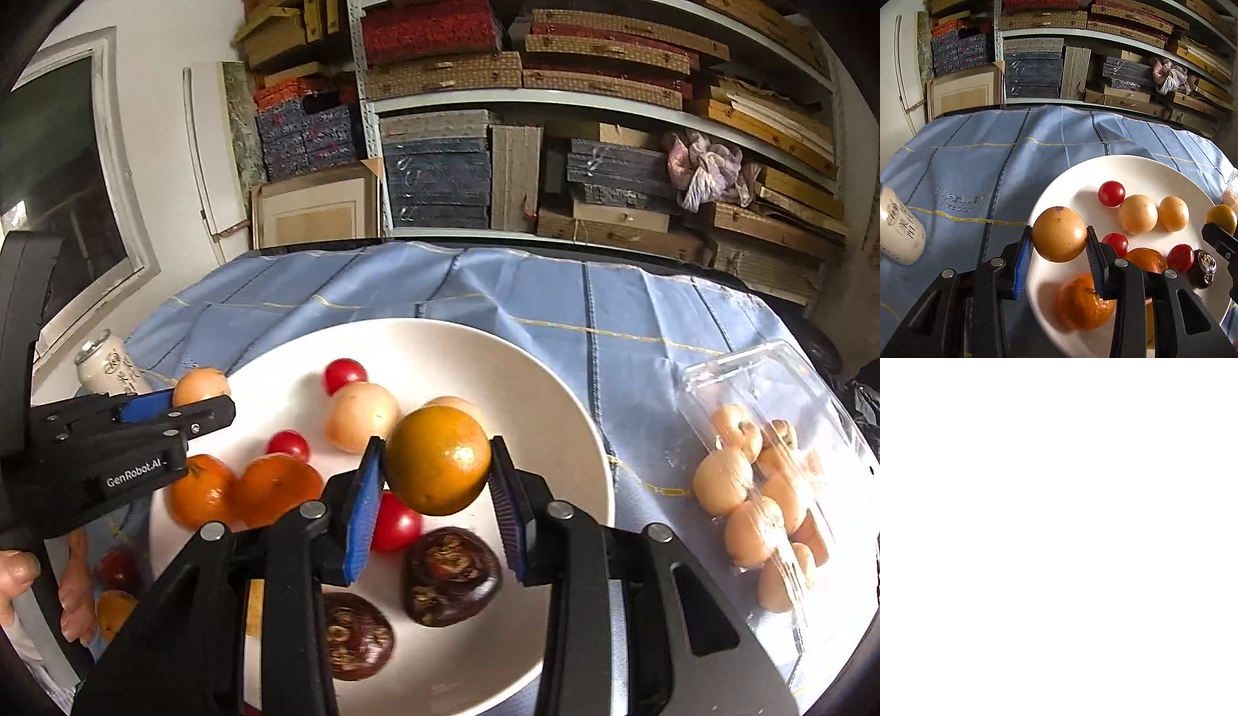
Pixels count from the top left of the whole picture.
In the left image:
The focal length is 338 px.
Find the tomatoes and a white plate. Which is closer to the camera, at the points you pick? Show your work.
Tomatoes: at (346, 375), depth ~ 21.8 cm
White plate: at (550, 385), depth ~ 18.7 cm
Depths: 18.7 < 21.8
Answer: white plate
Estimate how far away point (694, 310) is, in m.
0.300
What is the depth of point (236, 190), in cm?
119.7
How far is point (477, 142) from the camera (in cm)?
97.8
